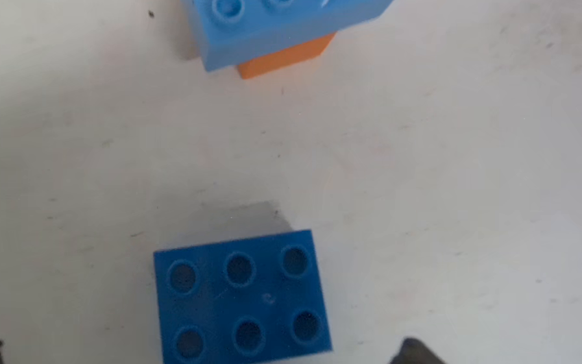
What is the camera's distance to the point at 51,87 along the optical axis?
0.458 ft

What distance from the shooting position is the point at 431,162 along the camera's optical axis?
0.559 ft

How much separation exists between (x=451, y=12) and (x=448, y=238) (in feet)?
0.267

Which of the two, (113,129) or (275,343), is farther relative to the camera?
(113,129)

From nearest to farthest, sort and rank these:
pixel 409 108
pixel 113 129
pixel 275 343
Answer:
pixel 275 343, pixel 113 129, pixel 409 108

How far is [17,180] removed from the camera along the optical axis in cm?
13.4

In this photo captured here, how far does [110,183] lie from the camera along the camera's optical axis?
0.463 ft

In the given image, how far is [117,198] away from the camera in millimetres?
141

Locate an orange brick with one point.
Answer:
(287, 56)

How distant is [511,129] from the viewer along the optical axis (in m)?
0.180

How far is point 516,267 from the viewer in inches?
6.79

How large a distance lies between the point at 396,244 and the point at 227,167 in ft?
0.204

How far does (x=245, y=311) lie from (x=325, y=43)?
0.089 meters

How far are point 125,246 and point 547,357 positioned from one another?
14.2 cm

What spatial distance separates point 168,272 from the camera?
11.7 cm

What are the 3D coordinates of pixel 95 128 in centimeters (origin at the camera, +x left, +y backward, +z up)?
(6.8, -14.2, 1.7)

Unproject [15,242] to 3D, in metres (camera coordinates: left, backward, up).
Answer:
(0.090, -0.132, -0.019)

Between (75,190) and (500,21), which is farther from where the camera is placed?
(500,21)
